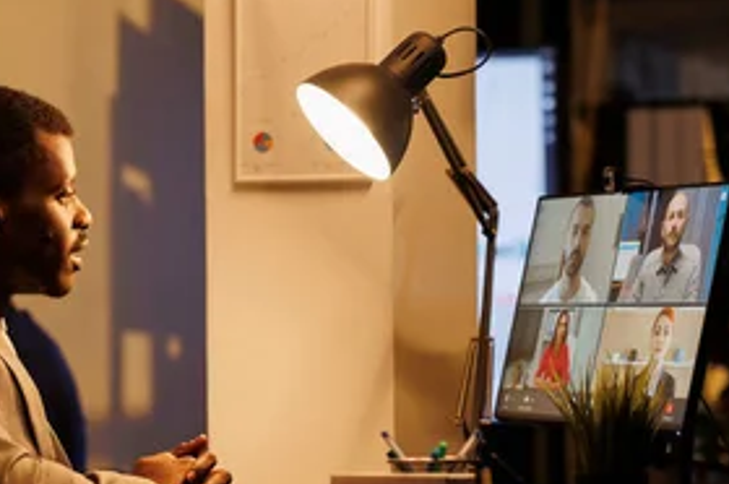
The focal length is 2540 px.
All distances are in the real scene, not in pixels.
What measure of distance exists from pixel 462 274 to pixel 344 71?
0.93m

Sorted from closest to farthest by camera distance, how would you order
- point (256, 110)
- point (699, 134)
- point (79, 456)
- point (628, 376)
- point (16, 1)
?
point (628, 376) → point (256, 110) → point (79, 456) → point (16, 1) → point (699, 134)

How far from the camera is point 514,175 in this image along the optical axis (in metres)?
9.75

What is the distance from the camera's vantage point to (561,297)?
3656 millimetres

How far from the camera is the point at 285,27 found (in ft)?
14.5

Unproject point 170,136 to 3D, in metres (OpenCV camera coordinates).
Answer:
(-0.64, -0.35, 8.44)

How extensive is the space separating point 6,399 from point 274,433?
61.2 inches

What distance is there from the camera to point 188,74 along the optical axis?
858 centimetres

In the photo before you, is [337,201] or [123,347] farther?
[123,347]

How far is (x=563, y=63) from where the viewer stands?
9786 millimetres

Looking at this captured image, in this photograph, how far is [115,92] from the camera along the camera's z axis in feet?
26.5

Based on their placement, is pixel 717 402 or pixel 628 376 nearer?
pixel 628 376

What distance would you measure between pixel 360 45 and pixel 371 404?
617mm

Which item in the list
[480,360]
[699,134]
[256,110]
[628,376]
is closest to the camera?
[628,376]

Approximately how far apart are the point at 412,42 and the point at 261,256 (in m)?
0.82

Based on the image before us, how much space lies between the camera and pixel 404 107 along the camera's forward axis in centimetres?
369

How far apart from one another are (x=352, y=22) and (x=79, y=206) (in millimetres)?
1422

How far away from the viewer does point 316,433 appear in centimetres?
439

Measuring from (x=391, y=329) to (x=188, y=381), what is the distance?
4.19 m

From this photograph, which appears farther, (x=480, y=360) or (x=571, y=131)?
(x=571, y=131)

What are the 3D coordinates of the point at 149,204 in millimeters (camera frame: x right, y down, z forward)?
(-702, -124, 8295)

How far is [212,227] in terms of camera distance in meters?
4.47

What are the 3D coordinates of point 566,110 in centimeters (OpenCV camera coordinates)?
(77, -50, 977)
